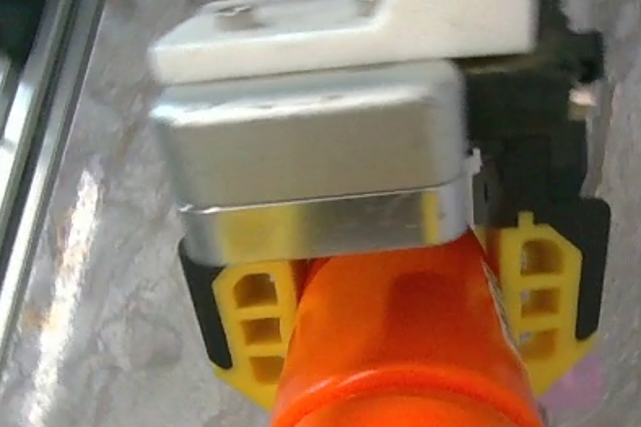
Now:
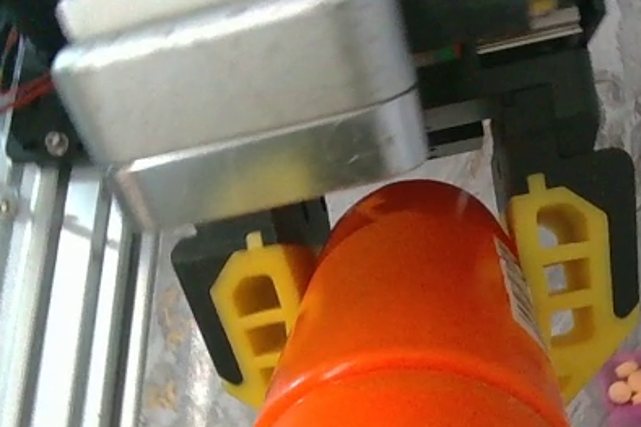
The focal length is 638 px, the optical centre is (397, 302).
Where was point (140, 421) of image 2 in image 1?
[12, 339]
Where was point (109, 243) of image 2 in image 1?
[5, 143]
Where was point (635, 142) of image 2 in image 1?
hidden
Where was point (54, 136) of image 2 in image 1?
out of view
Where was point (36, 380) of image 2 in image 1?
out of view
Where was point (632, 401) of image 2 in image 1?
hidden
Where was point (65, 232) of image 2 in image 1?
out of view
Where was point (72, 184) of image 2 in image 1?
out of view
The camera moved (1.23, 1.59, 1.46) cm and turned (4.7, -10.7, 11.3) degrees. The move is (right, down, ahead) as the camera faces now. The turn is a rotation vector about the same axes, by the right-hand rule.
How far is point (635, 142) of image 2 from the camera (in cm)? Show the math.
In image 1: hidden, so can't triangulate
Estimated depth ≈ 38.5 cm
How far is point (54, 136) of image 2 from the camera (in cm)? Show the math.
In image 1: out of view, so can't triangulate
Estimated depth ≈ 39.1 cm
